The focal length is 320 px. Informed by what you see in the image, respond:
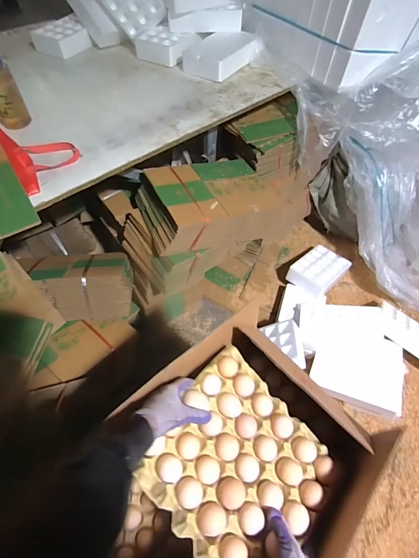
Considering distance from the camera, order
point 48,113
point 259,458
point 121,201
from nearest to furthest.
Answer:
point 259,458 → point 48,113 → point 121,201

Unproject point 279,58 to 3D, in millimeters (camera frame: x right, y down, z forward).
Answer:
(313, -998, 1439)

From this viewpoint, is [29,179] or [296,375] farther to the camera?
[29,179]

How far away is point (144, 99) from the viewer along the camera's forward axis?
1.136 m

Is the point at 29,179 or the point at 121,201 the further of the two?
the point at 121,201

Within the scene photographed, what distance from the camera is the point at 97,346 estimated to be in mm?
1083

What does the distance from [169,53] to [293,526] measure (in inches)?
62.31

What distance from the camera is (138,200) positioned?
117.0 cm

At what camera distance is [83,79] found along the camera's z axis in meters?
1.246

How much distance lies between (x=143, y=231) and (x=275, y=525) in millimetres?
941

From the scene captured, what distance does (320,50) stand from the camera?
3.976 feet

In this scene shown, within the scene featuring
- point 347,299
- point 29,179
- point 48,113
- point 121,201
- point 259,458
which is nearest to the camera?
point 259,458

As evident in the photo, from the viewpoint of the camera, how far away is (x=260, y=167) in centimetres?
131.1

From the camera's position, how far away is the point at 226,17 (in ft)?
4.486

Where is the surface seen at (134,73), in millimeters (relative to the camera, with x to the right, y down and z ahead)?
(-312, -847, 1276)

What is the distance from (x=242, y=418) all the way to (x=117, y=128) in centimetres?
93.9

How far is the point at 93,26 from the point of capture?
4.585 feet

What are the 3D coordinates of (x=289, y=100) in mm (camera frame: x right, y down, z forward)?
(331, -744, 1331)

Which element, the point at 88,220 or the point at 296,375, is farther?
the point at 88,220

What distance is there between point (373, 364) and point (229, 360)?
1006mm

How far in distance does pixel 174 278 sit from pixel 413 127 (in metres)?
1.103

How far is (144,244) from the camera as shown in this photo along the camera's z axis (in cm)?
118.7

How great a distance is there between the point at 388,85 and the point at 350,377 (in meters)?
1.160
